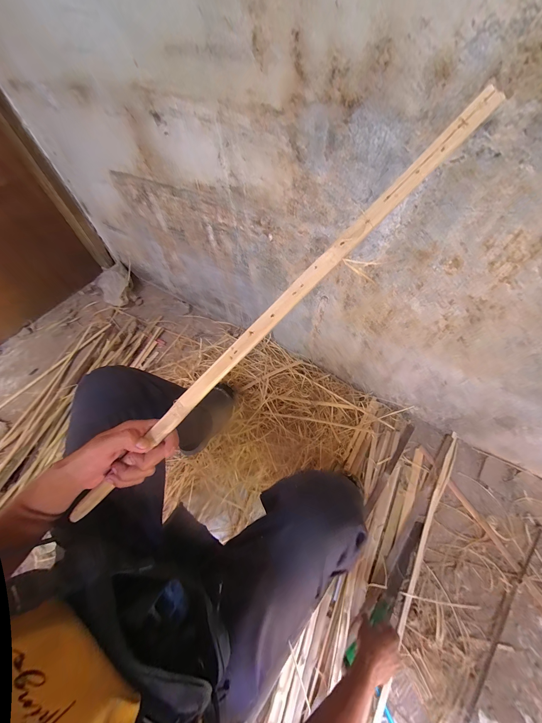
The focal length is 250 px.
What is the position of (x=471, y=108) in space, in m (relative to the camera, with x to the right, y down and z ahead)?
(0.224, -0.282, 0.284)

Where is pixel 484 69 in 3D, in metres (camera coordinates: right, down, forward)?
(0.272, -0.372, 0.325)

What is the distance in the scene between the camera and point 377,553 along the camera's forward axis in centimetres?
73.7

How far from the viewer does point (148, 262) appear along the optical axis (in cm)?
121.5

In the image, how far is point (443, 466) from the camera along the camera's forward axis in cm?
84.3

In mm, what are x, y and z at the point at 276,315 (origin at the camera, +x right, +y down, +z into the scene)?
(6, -57, 315)

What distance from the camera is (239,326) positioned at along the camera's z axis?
3.796 feet

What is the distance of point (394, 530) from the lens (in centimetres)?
77.4

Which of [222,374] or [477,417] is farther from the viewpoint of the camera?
[477,417]

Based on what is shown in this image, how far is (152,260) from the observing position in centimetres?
118.2

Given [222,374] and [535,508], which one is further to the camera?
[535,508]

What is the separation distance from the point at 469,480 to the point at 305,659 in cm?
70.0

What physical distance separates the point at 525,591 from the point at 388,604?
1.230 feet

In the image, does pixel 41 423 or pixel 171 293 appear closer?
pixel 41 423

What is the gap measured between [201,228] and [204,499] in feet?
2.946

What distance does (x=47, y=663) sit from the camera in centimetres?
23.8

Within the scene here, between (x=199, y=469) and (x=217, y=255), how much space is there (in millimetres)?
756

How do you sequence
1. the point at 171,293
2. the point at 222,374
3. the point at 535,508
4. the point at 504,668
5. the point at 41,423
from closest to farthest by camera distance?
the point at 222,374, the point at 504,668, the point at 535,508, the point at 41,423, the point at 171,293

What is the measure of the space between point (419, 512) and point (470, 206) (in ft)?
2.701

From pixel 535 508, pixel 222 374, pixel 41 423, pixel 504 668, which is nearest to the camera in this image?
pixel 222 374

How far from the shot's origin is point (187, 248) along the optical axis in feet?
3.230

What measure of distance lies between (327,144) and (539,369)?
65.7 cm

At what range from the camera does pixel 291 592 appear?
349 mm
